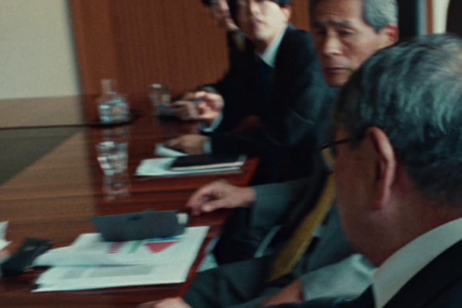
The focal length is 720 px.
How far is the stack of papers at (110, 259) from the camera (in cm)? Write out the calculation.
Endpoints: (35, 263), (198, 253)
Actual size ≈ 29.9 cm
Apparent size = √((198 - 35)² + (263 - 253)²) = 163 px
Distance = focal length × actual size / apparent size = 720 × 29.9 / 163 = 132.1 cm
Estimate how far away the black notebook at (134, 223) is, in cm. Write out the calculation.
Endpoints: (95, 229), (188, 220)
Actual size ≈ 18.3 cm
Apparent size = √((188 - 95)² + (229 - 220)²) = 93 px
Distance = focal length × actual size / apparent size = 720 × 18.3 / 93 = 141.7 cm
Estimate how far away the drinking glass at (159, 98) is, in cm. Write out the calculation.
Endpoints: (159, 83), (160, 116)
Actual size ≈ 12.4 cm
Apparent size = √((160 - 159)² + (116 - 83)²) = 33 px
Distance = focal length × actual size / apparent size = 720 × 12.4 / 33 = 270.5 cm
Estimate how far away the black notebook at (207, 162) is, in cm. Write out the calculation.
Endpoints: (171, 164), (245, 159)
Actual size ≈ 20.7 cm
Apparent size = √((245 - 171)² + (164 - 159)²) = 74 px
Distance = focal length × actual size / apparent size = 720 × 20.7 / 74 = 201.4 cm
